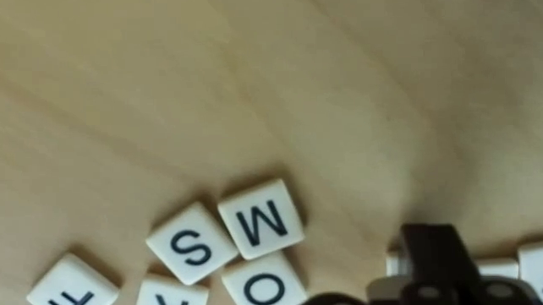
the white tile at [261, 218] physical width:
1.9 cm
